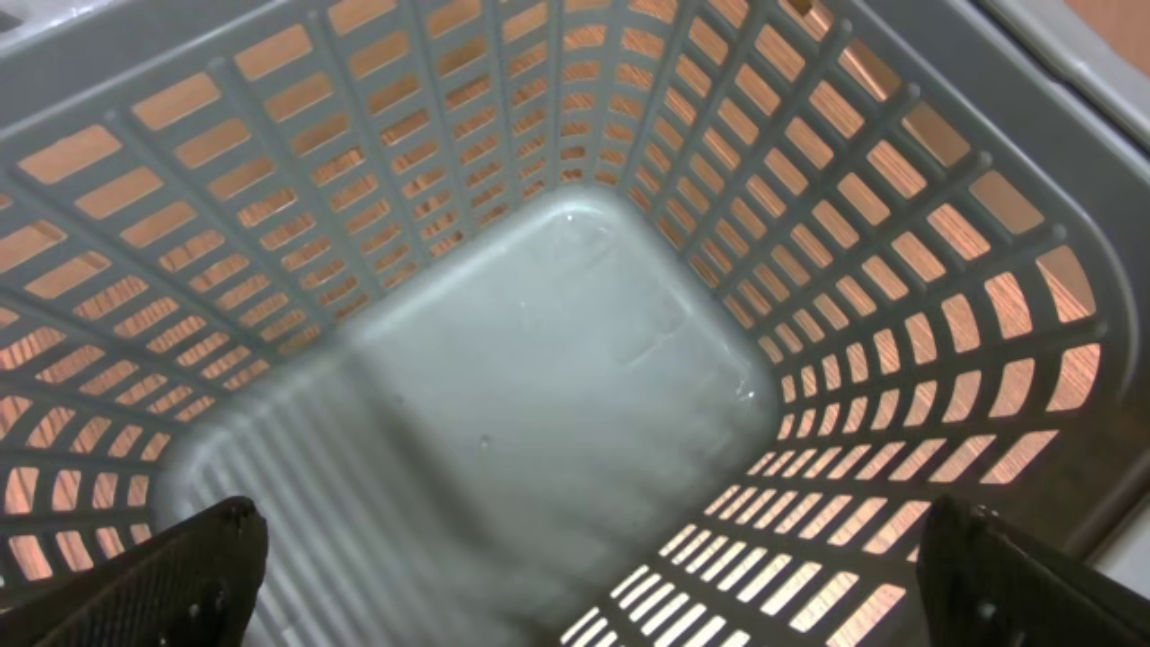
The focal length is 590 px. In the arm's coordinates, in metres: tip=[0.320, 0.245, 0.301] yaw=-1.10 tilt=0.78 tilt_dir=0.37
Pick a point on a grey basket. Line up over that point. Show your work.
Grey basket: at (541, 362)
Where the gripper would land: (527, 522)
Error right in the image: about 0.006 m
Error up in the image: about 0.102 m
Image right, in the arm's axes = (cos(yaw), sin(yaw)) = (cos(-1.10), sin(-1.10)) = (0.454, -0.891)
Image up, in the arm's axes = (-sin(yaw), cos(yaw)) = (0.891, 0.454)
Move = error right * image right + error up * image up = 0.006 * (0.454, -0.891) + 0.102 * (0.891, 0.454) = (0.094, 0.041) m
New position = tip + move = (0.320, 0.245) + (0.094, 0.041) = (0.414, 0.286) m
Length of the move = sqrt(0.094^2 + 0.041^2) = 0.103 m
Lined up to begin with (within 0.02 m)? 0.103 >= 0.02, so no
